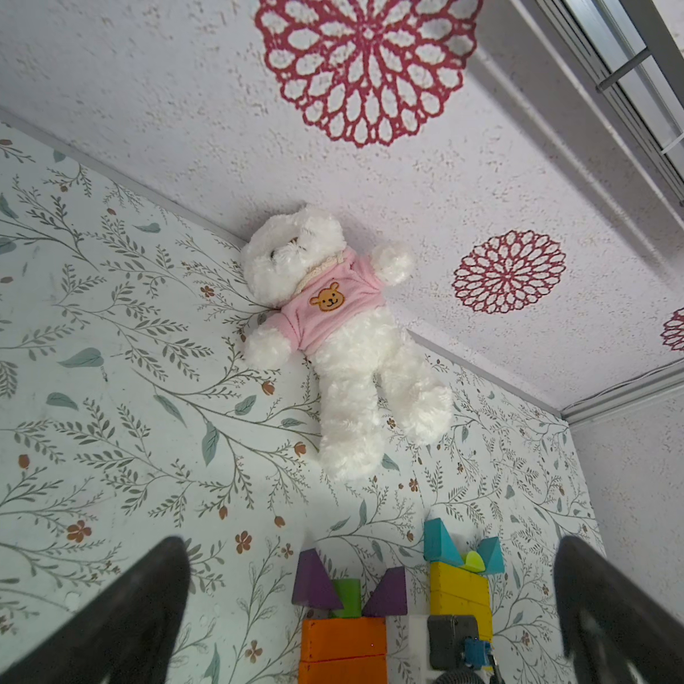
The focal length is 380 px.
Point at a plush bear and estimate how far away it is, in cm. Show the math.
Pixel: (306, 274)
Edge pixels: (303, 209), (373, 470)
Size in the image = sqrt((373 - 303)**2 + (470 - 209)**2) = 270 px
Real size ~ 29.1 cm
Distance from the camera = focal length * real size / size in the image = 380 * 29.1 / 270 = 41.0 cm
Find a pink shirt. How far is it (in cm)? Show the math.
Pixel: (344, 290)
Edge pixels: (291, 343), (372, 270)
Size in the image = sqrt((372 - 291)**2 + (343 - 270)**2) = 109 px
Real size ~ 12.4 cm
Distance from the camera = focal length * real size / size in the image = 380 * 12.4 / 109 = 43.2 cm
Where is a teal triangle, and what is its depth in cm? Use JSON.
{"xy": [439, 549], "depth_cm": 44.8}
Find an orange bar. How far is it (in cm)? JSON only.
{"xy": [337, 637], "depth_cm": 34.9}
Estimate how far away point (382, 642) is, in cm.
37.1
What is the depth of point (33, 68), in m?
0.380
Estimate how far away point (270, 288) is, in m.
0.446
